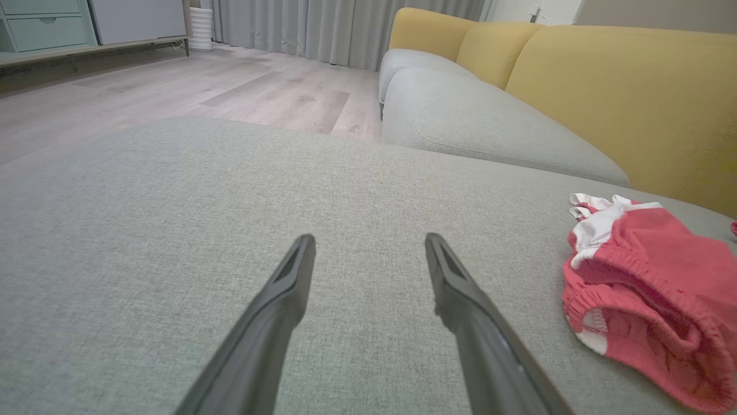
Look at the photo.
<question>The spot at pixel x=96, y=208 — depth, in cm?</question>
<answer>About 20.6 cm.</answer>
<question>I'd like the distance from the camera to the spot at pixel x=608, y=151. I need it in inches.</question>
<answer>About 30.2 in.</answer>
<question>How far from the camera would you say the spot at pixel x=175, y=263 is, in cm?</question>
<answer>About 17.6 cm.</answer>
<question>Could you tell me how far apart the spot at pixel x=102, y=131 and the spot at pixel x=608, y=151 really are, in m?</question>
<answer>About 1.769 m.</answer>
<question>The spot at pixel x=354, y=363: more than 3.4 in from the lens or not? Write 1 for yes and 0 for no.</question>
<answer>1</answer>
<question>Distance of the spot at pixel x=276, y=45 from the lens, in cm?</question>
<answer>About 328.9 cm.</answer>
